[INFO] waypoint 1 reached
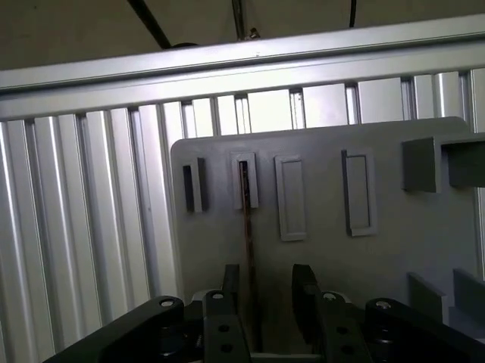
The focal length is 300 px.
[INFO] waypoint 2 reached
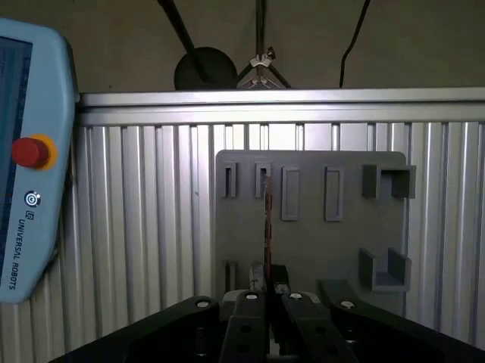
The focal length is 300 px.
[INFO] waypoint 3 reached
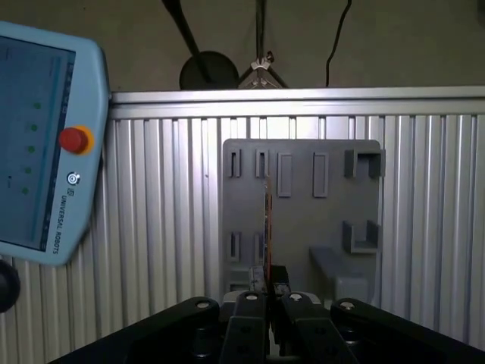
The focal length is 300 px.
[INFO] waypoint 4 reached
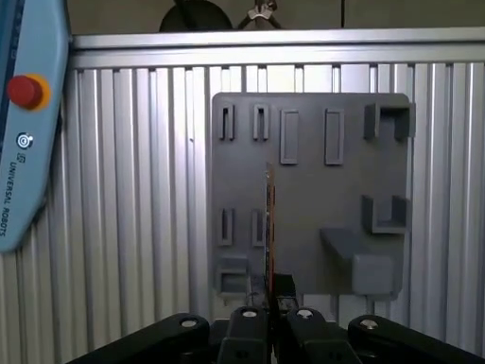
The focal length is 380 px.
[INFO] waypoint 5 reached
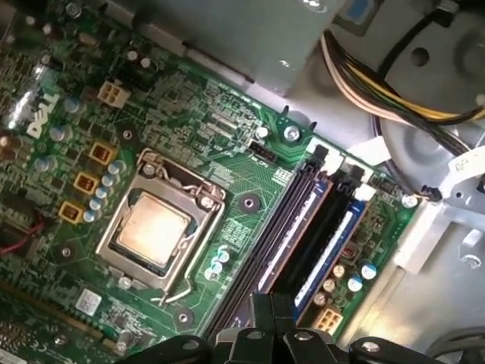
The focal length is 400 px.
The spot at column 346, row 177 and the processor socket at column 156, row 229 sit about 0.103 metres from each other.
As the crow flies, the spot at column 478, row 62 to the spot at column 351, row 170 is 0.098 metres.
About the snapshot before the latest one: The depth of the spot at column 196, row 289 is 0.420 metres.
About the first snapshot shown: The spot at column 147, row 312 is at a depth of 0.099 metres.
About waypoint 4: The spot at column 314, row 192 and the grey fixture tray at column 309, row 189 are 0.006 metres apart.
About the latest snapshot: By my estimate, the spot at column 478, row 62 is 0.215 metres from the camera.
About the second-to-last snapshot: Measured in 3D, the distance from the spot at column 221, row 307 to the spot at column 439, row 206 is 0.262 metres.
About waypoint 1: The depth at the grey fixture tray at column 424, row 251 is 0.208 metres.
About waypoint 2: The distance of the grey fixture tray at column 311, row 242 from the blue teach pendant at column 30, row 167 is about 0.305 metres.
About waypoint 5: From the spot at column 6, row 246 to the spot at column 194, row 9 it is 0.168 metres.
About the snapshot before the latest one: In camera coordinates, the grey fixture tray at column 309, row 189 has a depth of 0.399 metres.
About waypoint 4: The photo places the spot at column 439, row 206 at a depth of 0.404 metres.
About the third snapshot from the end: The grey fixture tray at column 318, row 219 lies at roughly 0.399 metres from the camera.
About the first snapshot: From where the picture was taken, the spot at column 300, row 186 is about 0.202 metres away.
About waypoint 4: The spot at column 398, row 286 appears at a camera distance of 0.408 metres.
